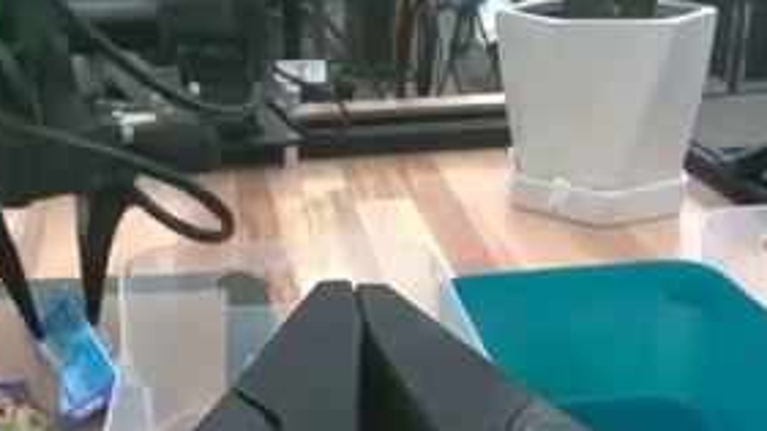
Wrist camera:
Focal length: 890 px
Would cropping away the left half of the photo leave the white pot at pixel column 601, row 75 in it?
Yes
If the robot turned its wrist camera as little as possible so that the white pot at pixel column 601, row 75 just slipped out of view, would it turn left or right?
Left
